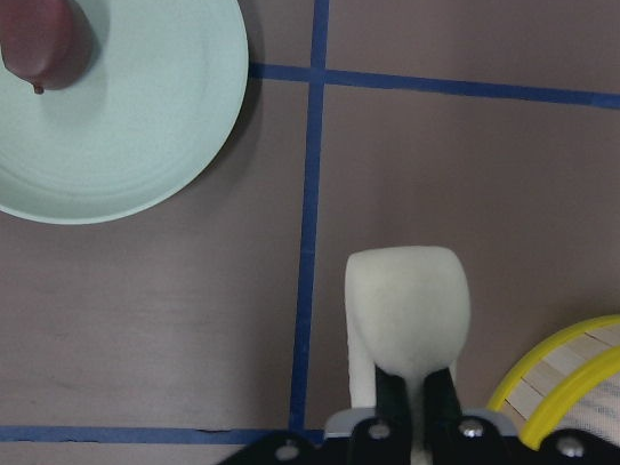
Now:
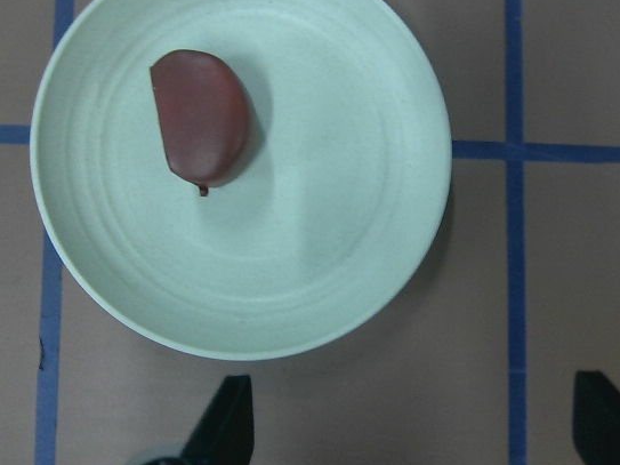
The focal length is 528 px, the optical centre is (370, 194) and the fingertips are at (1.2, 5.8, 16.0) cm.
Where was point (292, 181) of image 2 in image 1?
[123, 89]
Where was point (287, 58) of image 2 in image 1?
out of view
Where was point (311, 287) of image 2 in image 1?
[133, 174]
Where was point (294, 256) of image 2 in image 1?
[120, 150]
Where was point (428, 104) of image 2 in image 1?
[237, 31]
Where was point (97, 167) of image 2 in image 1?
out of view
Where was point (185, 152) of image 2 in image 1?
[18, 54]
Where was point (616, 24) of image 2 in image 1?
out of view
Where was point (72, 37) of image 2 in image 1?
out of view
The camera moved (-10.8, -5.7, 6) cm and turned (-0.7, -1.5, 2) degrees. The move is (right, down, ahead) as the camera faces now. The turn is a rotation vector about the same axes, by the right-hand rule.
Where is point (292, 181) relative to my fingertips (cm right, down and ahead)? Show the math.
Same point in image 1: (123, 89)
Lens distortion: small
Corrected for the turn = (123, 89) rotated by (0.7, 1.5, -2) degrees = (136, 92)
Disparity in x = 136 - 292 = -156 px
Pixels from centre = 136 - 370 = -234 px
Depth = (focal length · move right - pixels from centre · move ahead) / disparity = (528 · (-10.8) - (-234) · 6) / (-156) = (-5702.4 - (-1404)) / (-156) = -4298.4 / (-156) = 27.6 cm
Right of the camera = (x - centre x) · depth / focal length = (292 - 370) · 27.6 / 528 = -4.1 cm
Down from the camera = (y - centre y) · depth / focal length = (181 - 194) · 27.6 / 528 = -0.7 cm
From the fingertips = (right, down, depth) - fingertips = (-4.1, -0.7, 27.6) - (1.2, 5.8, 16.0) = (-5.3, -6.5, 11.6) cm
Is that point where the fingertips would close? no
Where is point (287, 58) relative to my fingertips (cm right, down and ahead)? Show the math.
Same point in image 1: out of view, so can't triangulate
Depth ≈ 27.9 cm
Right of the camera = (x - centre x) · depth / focal length = (287 - 370) · 27.9 / 528 = -4.4 cm
Down from the camera = (y - centre y) · depth / focal length = (58 - 194) · 27.9 / 528 = -7.2 cm
From the fingertips = (right, down, depth) - fingertips = (-4.4, -7.2, 27.9) - (1.2, 5.8, 16.0) = (-5.6, -13.0, 11.9) cm
Is that point where the fingertips would close? no
